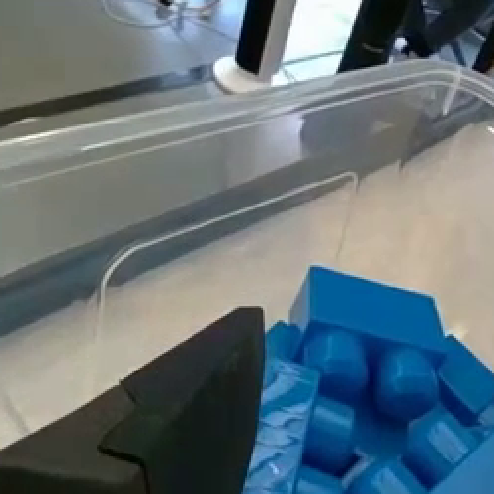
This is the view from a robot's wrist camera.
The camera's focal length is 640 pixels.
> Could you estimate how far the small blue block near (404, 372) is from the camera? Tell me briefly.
The camera is 10.6in from the small blue block near (404, 372).
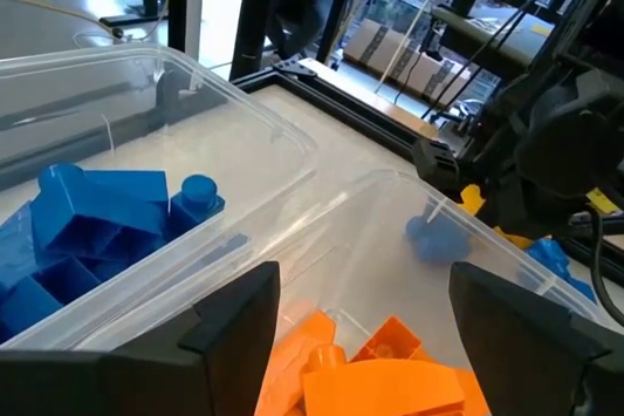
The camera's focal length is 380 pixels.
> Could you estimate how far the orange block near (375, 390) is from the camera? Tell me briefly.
The camera is 9.1in from the orange block near (375, 390).
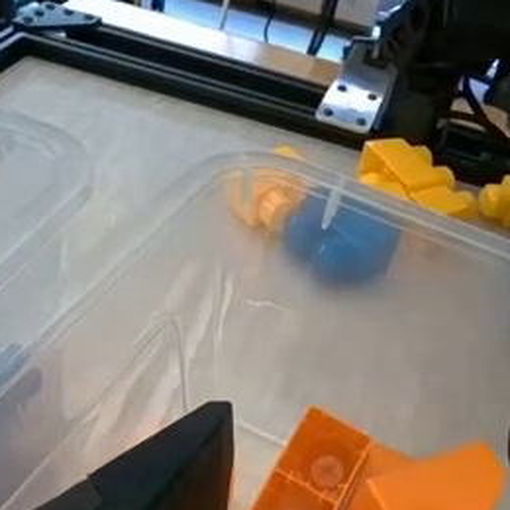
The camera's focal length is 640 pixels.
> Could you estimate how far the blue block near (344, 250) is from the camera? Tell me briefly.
The camera is 10.5in from the blue block near (344, 250).
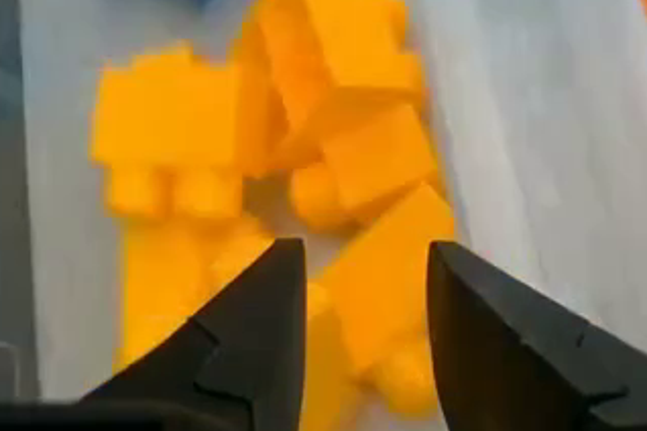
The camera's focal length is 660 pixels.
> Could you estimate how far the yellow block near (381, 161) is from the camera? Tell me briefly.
The camera is 9.3in from the yellow block near (381, 161).
